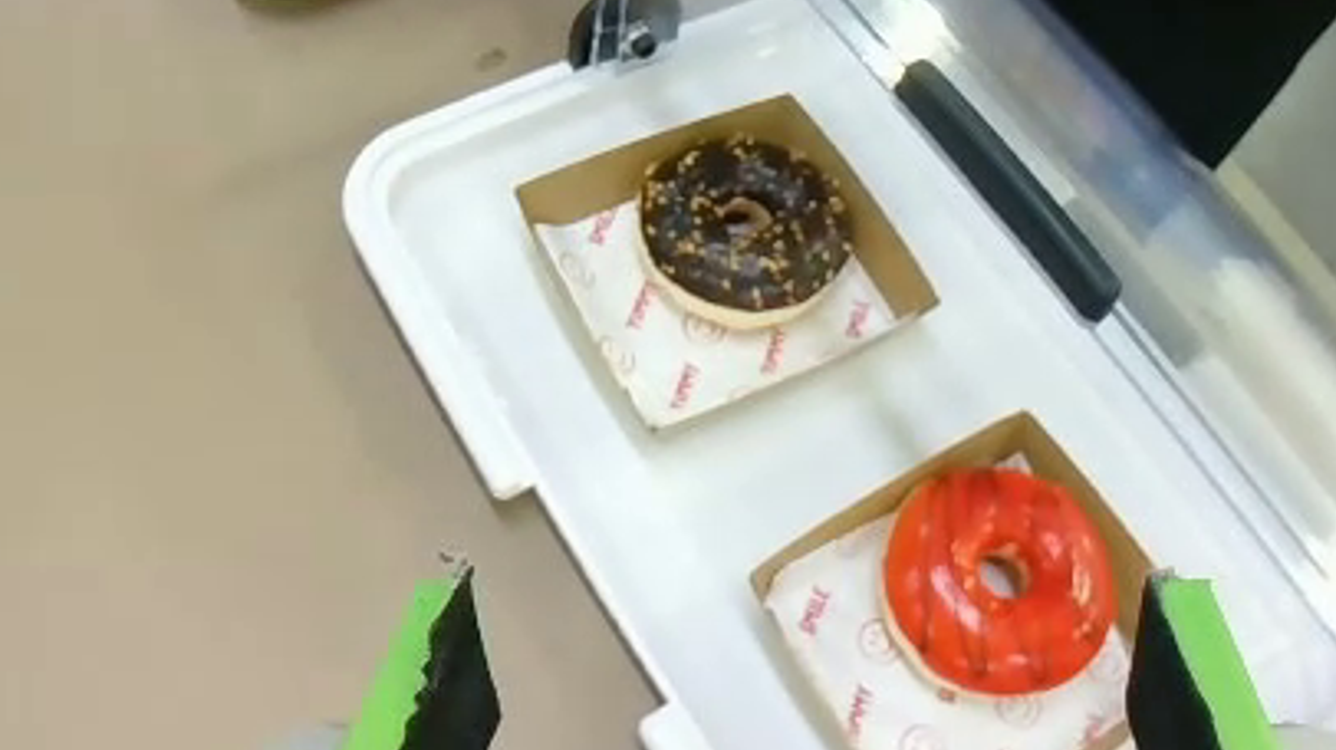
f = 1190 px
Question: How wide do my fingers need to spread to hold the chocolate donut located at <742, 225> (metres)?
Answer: 0.090 m

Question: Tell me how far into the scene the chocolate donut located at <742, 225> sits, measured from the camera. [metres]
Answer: 0.524 m

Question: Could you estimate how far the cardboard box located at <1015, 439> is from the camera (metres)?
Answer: 0.482 m

